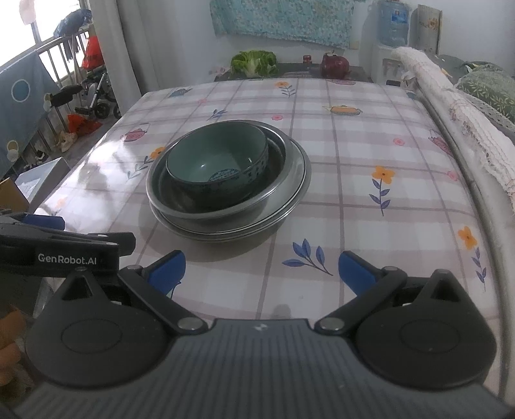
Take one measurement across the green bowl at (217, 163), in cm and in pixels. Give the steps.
Actual size ≈ 10.9 cm
Edge pixels: (178, 186), (266, 139)
Size in pixels = √((266 - 178)² + (186 - 139)²) = 100 px
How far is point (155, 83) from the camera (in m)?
1.634
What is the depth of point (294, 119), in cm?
44.0
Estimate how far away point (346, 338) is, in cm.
5.1
